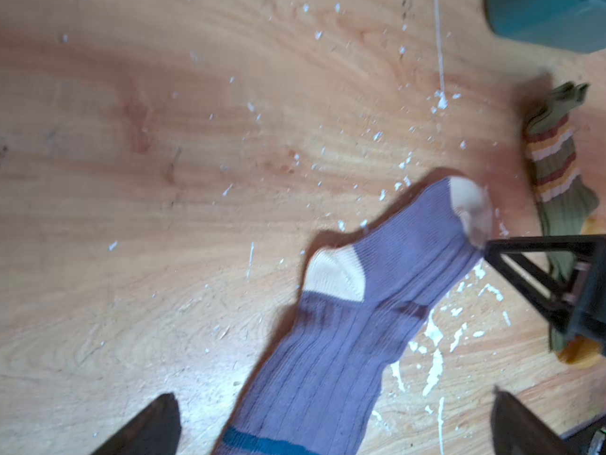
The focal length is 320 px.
Sideways, where's the purple sock compared to the fingertips?
A) left 0.03 m
B) right 0.03 m
Answer: B) right 0.03 m
how much further forward from fingertips to the purple sock
A) 0.20 m
B) 0.09 m
C) 0.14 m
Answer: C) 0.14 m
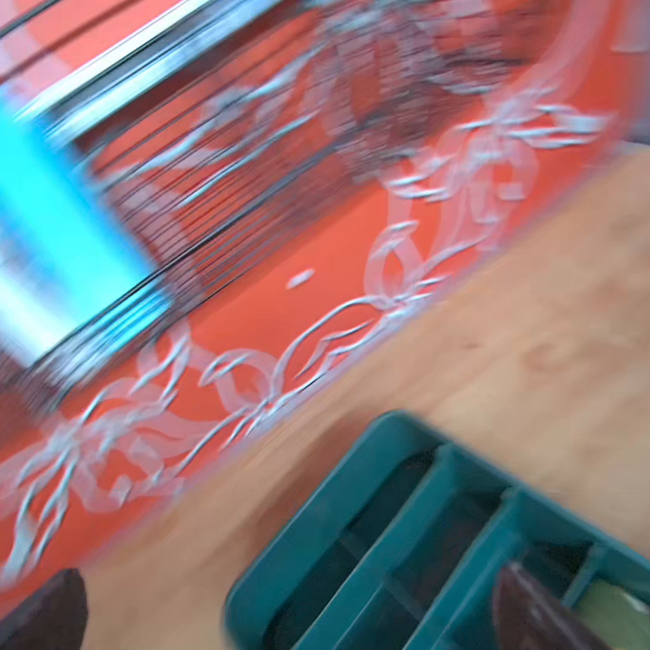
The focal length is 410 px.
Sideways, where's the green tray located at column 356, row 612 compared to the fingertips?
A) left 0.06 m
B) right 0.06 m
Answer: B) right 0.06 m
how much further forward from fingertips to the green tray
A) 0.16 m
B) 1.02 m
C) 0.30 m
D) 0.56 m
Answer: A) 0.16 m
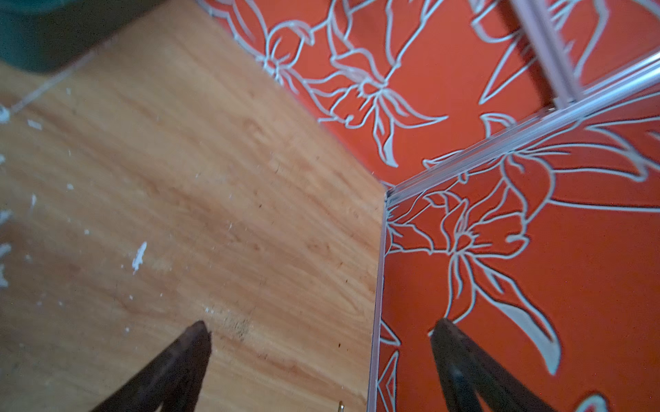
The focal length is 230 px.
Sideways, where's the green divider tray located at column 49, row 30 compared to the fingertips?
A) left 0.25 m
B) right 0.25 m
Answer: A) left 0.25 m
how much further forward from fingertips to the green divider tray
A) 0.20 m
B) 0.11 m
C) 0.06 m
D) 0.03 m
Answer: A) 0.20 m
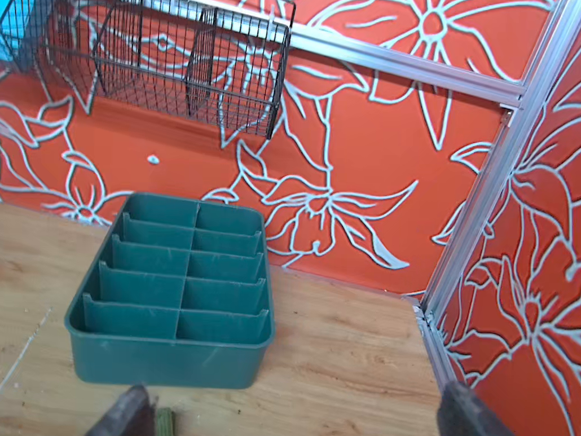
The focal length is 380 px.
Sideways, where's the green divided tray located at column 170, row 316 compared to the fingertips?
A) left 0.16 m
B) right 0.16 m
Answer: A) left 0.16 m
how much further forward from fingertips to the green divided tray
A) 0.30 m
B) 0.15 m
C) 0.61 m
D) 0.07 m
Answer: A) 0.30 m
